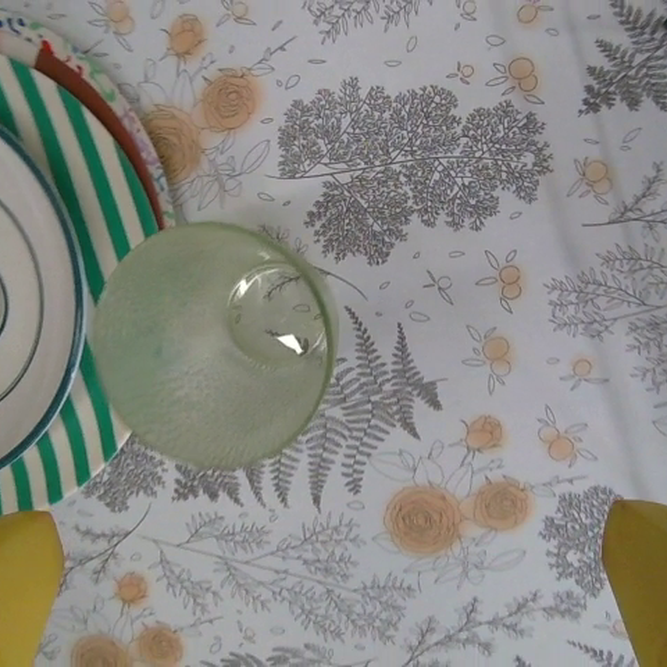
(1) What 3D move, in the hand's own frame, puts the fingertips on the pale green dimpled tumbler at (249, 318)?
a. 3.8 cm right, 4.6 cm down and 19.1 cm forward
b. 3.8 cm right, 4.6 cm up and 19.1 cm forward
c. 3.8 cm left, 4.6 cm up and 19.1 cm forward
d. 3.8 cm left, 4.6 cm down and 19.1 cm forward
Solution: d. 3.8 cm left, 4.6 cm down and 19.1 cm forward
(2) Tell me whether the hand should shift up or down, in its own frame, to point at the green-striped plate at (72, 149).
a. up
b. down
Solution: a. up
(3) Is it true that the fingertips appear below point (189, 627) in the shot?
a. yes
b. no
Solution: b. no
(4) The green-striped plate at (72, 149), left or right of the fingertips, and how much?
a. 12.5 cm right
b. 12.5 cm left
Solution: b. 12.5 cm left
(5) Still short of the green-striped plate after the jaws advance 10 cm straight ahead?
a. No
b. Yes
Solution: b. Yes
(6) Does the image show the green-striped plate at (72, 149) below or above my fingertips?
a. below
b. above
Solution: b. above
